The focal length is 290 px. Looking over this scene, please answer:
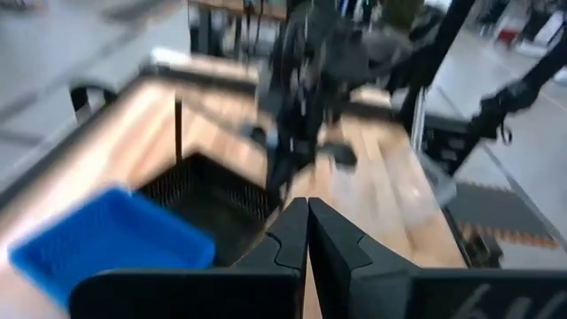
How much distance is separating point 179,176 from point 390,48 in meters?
0.343

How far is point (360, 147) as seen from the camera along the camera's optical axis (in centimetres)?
68.8

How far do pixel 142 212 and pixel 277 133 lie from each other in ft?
0.595

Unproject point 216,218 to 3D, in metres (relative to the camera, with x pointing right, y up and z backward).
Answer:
(-0.101, -0.083, -0.424)

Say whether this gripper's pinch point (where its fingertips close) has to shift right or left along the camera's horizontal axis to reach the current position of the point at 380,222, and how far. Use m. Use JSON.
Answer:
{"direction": "right", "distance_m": 0.163}

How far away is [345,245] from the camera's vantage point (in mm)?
68

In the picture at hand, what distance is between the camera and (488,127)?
2.613 feet

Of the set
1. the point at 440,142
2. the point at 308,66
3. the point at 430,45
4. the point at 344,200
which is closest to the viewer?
the point at 308,66

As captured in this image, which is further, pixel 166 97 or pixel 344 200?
pixel 166 97

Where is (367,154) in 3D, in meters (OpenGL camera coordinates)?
(0.192, 0.017, -0.673)

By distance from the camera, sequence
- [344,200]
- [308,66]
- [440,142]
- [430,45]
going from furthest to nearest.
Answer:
[440,142]
[430,45]
[344,200]
[308,66]

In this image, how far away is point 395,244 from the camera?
1.604 ft

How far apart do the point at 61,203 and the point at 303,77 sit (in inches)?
16.25

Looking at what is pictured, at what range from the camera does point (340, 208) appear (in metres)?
0.529

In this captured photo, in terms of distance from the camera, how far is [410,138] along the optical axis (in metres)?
0.738

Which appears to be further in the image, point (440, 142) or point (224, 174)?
point (440, 142)

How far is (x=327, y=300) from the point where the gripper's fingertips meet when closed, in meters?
0.037

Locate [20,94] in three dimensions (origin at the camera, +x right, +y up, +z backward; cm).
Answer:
(-190.4, 48.6, -204.5)

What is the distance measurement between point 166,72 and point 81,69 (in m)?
2.258

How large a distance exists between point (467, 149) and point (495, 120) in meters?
0.102

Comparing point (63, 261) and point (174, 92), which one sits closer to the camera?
point (63, 261)

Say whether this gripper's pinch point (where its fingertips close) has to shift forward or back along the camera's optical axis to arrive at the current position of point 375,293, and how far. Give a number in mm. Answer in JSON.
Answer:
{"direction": "back", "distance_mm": 60}

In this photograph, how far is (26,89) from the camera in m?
2.101

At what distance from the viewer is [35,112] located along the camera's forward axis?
6.319 ft

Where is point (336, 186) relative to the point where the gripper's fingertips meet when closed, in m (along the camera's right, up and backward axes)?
(0.091, -0.030, -0.462)

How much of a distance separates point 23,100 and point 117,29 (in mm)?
1567

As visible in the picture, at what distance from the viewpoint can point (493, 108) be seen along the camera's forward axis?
77.8 cm
